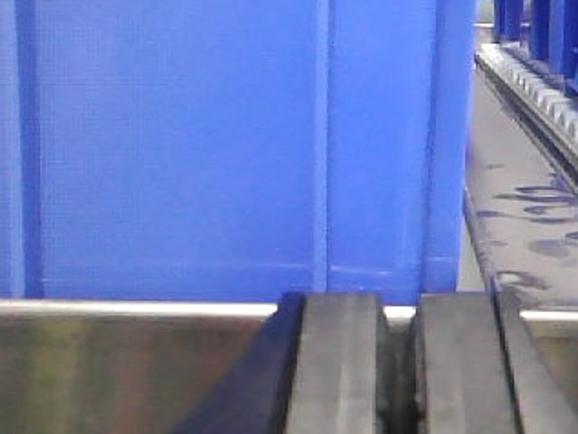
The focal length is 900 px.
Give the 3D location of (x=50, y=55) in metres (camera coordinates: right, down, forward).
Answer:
(-0.057, -0.039, 0.222)

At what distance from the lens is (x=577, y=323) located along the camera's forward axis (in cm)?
21.4

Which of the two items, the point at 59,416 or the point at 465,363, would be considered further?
the point at 59,416

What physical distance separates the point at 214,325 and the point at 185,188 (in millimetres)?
34

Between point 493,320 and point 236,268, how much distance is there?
0.142 metres

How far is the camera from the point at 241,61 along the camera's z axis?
0.722 ft

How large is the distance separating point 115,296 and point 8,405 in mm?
34

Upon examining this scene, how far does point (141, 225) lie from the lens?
234 mm

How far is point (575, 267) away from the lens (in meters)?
0.347

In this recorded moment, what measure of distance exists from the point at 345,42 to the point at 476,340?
0.131 metres

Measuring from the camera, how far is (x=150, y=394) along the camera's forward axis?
0.230m

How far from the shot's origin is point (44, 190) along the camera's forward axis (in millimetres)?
233

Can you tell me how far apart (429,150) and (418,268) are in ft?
0.103

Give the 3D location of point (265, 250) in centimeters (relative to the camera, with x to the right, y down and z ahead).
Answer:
(-0.6, 0.8, 23.6)

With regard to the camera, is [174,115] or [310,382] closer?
[310,382]

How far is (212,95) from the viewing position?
22.2cm

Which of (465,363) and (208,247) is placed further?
(208,247)

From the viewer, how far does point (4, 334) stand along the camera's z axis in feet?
0.752

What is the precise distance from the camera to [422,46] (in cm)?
21.7

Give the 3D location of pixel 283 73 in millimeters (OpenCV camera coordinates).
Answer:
(-2, -35, 221)

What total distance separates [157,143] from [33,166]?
0.100 feet
